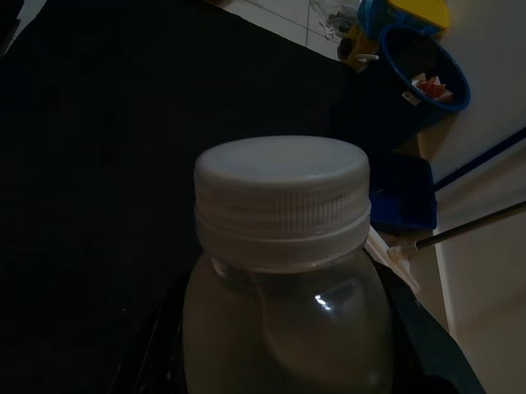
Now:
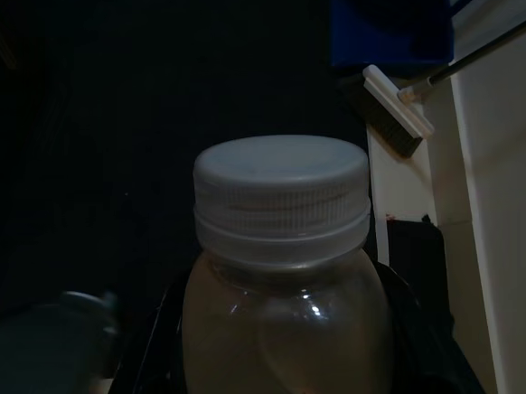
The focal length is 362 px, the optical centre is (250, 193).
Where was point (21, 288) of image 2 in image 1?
out of view
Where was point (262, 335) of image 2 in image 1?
on the gripper
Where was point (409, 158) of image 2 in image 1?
hidden
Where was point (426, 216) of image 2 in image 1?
hidden
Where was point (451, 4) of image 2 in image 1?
[434, 182]
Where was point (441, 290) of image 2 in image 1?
out of view
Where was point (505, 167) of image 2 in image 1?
[486, 337]
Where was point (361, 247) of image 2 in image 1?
on the gripper
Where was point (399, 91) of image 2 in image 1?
[388, 249]
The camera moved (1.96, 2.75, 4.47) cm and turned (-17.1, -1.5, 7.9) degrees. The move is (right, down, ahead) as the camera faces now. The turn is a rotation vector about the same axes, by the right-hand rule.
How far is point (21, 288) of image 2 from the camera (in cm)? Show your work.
Same point in image 1: out of view, so can't triangulate
Depth by eye ~ 29.0 cm
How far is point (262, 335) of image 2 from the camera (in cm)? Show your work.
Same point in image 1: it moves with the camera, so can't triangulate
Depth by eye ~ 6.3 cm
